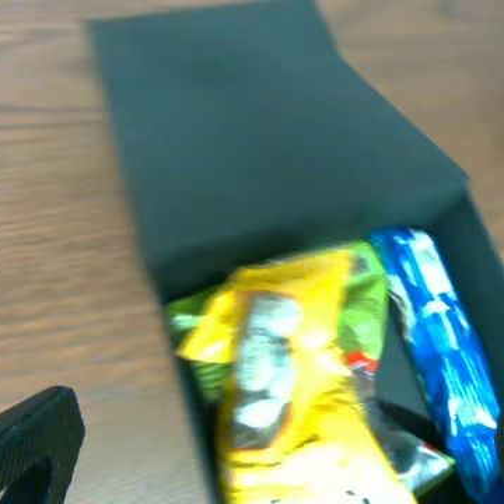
Operator: Taking error as where the robot ended minus where it should be, in image x increasing rightward: if it should be at the green packet @ column 360, row 326 but ended at the lid @ column 276, row 161, is the error negative or positive?
Robot: Negative
Operator: Scanning the image column by column from left to right, which do you reach first, the lid @ column 276, row 161 or the green packet @ column 360, row 326?
Robot: The lid
